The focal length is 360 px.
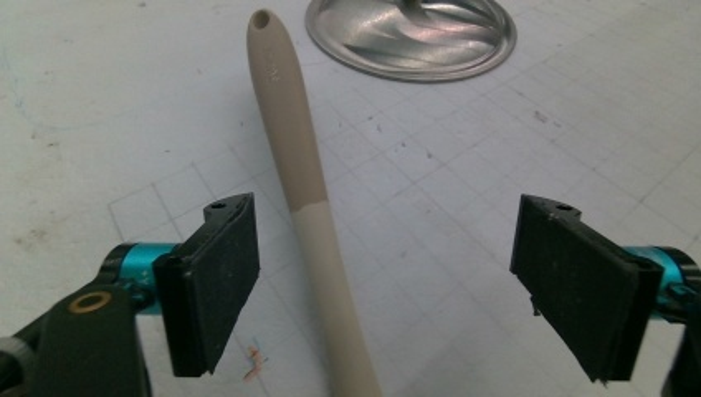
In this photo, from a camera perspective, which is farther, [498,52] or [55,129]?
[498,52]

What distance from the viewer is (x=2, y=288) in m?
0.134

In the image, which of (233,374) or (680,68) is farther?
(680,68)

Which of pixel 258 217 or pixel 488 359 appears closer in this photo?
pixel 488 359

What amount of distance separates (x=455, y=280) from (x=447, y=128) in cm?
8.7

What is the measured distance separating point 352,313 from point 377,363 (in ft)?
0.061

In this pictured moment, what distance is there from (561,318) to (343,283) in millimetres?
76

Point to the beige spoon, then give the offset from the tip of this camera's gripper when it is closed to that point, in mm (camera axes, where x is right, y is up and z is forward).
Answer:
[306,199], offset (-28, 7, 36)

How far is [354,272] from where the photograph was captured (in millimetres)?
142

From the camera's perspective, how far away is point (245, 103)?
7.86 inches

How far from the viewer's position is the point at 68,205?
0.156 meters

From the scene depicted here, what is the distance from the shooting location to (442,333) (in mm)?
129

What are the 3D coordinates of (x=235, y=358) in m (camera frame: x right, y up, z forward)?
(-0.039, -0.054, 0.122)

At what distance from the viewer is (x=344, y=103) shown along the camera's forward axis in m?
0.202

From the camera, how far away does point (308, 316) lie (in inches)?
5.16

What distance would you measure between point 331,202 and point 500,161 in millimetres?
88

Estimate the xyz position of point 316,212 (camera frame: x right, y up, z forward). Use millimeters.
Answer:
(-14, -6, 148)

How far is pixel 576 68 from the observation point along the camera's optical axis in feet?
0.753
